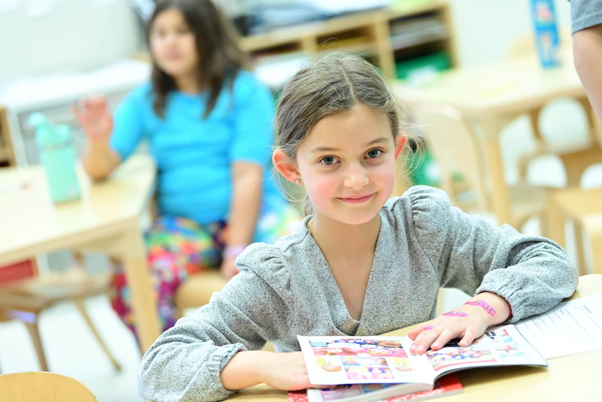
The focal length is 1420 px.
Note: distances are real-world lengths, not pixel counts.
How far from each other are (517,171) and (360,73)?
3.77m

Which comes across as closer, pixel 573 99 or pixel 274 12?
pixel 573 99

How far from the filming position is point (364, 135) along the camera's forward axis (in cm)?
209

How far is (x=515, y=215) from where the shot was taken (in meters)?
4.71

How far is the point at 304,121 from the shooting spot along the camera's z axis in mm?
2139

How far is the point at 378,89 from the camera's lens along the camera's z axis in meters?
2.20

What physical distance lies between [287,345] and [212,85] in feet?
7.97

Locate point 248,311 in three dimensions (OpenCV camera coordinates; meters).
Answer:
(-0.08, 0.16, 2.11)

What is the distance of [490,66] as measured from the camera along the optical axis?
19.7 feet

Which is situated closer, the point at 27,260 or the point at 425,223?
the point at 425,223

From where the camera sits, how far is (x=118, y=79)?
21.2 ft

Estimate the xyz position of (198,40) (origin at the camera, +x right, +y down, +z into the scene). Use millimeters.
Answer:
(-332, -518, 4574)

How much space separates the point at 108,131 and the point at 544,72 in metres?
1.74

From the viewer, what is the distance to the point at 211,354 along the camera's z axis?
1919mm

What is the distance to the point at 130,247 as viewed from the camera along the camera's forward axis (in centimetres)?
369

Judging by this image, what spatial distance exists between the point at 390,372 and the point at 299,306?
390 millimetres

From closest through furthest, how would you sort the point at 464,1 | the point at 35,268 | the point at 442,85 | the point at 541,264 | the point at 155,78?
the point at 541,264, the point at 155,78, the point at 442,85, the point at 35,268, the point at 464,1

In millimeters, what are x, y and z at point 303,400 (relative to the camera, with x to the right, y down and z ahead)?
(3, 251, 1780)

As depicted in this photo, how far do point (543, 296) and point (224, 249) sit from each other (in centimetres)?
250

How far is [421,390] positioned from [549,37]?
11.8 feet

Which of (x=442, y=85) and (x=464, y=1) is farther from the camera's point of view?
(x=464, y=1)

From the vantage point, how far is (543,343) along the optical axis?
191cm

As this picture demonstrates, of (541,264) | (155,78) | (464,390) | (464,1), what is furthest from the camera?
(464,1)
